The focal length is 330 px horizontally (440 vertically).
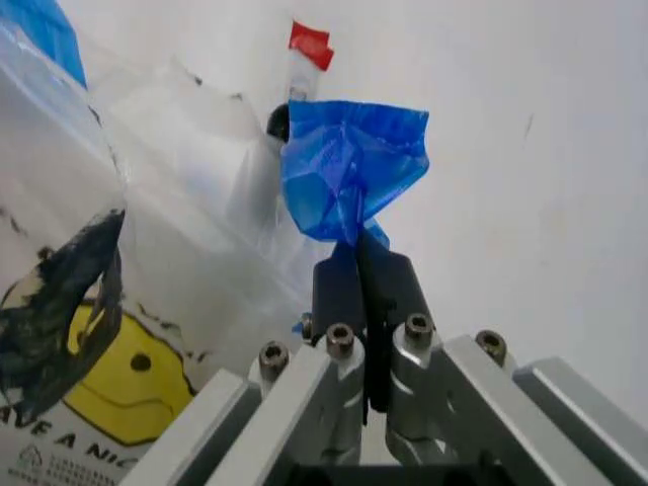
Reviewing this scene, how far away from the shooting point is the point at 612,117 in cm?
32.7

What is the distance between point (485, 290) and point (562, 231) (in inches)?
3.57

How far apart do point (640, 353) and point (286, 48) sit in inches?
18.74

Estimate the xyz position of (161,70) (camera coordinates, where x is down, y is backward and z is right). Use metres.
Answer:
(-0.188, -0.466, -0.228)

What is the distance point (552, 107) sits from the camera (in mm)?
340

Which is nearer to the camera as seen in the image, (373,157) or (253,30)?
(373,157)

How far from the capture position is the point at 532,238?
0.361m

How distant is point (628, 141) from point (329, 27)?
1.077 ft

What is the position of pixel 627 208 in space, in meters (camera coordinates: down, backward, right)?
(-0.028, -0.332, 0.314)

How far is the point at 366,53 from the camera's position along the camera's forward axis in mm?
388

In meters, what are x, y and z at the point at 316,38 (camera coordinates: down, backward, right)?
(-0.190, -0.403, -0.006)

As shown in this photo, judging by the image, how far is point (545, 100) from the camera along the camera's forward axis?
13.45 inches

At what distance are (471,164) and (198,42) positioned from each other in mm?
373

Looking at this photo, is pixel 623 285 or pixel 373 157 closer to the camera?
pixel 373 157

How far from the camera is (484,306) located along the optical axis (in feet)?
1.261

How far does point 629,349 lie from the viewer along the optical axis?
1.140ft

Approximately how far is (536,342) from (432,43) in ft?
0.923

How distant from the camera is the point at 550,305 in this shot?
364mm

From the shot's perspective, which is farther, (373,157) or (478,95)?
(478,95)

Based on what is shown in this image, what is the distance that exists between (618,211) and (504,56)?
167 mm

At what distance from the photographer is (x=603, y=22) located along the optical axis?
1.048ft
